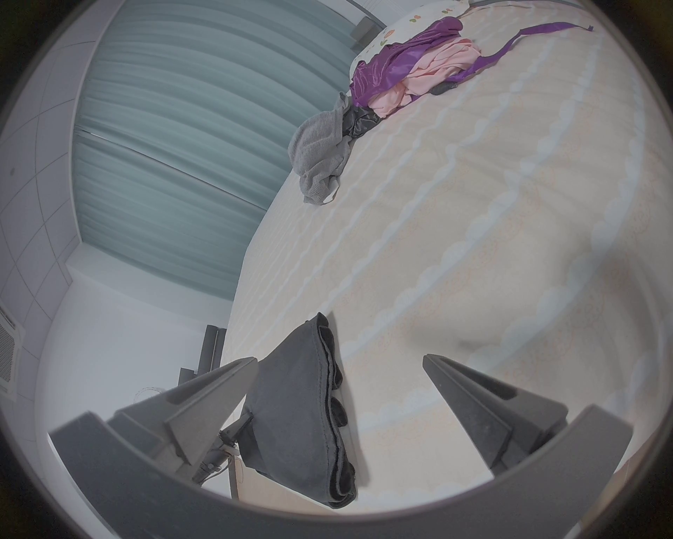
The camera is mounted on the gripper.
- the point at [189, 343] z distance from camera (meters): 2.02
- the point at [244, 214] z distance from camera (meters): 1.62
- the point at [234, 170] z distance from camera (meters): 1.30
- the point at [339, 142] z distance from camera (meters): 0.38
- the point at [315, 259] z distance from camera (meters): 0.32
